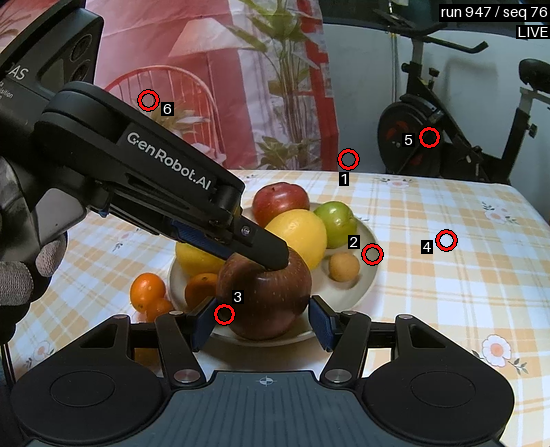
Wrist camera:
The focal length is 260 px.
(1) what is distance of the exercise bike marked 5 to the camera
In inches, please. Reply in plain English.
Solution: Approximately 36.7 inches.
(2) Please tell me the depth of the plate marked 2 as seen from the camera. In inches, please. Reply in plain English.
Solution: 8.3 inches or so.
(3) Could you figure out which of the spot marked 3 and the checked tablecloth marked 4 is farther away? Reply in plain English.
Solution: The checked tablecloth marked 4, I'd say.
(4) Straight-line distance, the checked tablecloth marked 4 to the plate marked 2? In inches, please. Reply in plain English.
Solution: Roughly 4.4 inches in a straight line.
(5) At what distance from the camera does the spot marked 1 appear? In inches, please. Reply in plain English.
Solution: About 57.2 inches from the camera.
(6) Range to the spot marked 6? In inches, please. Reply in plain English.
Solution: Looks like 23.5 inches.
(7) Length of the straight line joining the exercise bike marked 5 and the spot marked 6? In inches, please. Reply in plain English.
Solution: ~45.3 inches
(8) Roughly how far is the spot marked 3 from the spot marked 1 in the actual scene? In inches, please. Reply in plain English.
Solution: Close to 59.9 inches.
